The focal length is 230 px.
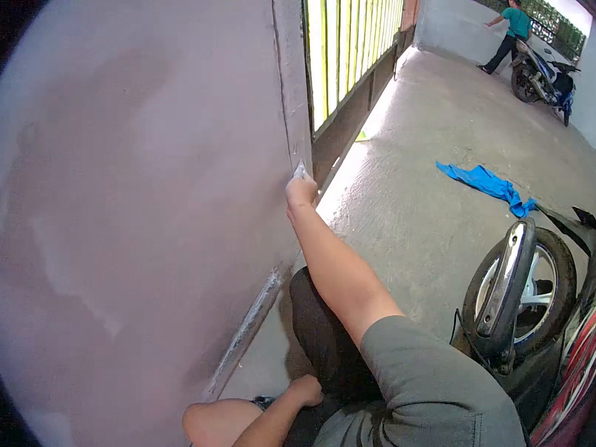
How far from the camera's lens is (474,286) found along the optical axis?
0.685 metres

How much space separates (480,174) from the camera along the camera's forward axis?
985 millimetres

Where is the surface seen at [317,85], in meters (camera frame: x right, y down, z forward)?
(0.041, -0.349, 0.504)

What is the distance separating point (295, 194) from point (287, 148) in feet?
0.339

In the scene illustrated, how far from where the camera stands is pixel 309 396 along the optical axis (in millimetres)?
379

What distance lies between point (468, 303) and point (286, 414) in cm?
76.5

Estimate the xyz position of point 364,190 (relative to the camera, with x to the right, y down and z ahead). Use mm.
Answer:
(297, -151, 993)

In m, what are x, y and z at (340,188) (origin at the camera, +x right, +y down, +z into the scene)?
(0.185, -0.153, 0.996)

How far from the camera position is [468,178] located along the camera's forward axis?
972mm

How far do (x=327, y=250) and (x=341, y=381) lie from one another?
0.863 feet

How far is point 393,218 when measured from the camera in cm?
90.5

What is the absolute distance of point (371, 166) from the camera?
1.059m

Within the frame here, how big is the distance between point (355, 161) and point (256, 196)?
0.753 meters

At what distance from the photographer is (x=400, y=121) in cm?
122.2

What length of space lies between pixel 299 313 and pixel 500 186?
1308 mm

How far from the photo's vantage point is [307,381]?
423 mm

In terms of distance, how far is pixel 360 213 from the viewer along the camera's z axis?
933 millimetres

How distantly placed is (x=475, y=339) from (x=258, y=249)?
62.0 cm
